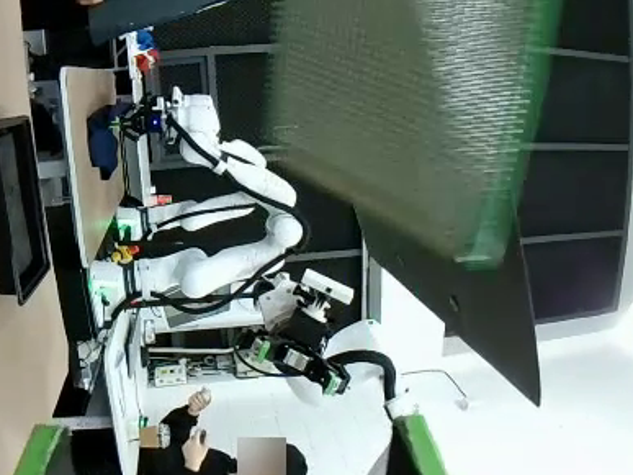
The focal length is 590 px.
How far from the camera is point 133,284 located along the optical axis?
70.53 inches

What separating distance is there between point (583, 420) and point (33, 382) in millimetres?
4713

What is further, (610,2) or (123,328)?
(610,2)

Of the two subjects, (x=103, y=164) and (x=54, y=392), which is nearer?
(x=54, y=392)

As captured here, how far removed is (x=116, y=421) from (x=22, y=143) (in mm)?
1442

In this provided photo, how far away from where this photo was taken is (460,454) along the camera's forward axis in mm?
4100

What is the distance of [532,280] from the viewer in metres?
5.765

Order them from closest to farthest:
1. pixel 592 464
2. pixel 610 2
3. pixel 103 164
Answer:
1. pixel 103 164
2. pixel 592 464
3. pixel 610 2

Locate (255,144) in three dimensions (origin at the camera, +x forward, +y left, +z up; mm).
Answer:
(4727, 478, 748)

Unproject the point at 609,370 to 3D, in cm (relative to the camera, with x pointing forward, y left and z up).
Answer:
(510.3, -282.8, -121.4)

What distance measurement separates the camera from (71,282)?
1.698 m

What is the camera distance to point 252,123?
4.679 m

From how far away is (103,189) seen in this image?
203.4cm

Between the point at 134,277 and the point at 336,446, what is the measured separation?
2.951 metres

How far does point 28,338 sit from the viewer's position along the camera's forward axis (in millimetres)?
632

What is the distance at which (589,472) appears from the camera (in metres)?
3.755

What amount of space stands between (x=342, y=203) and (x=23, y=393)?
448.5 centimetres
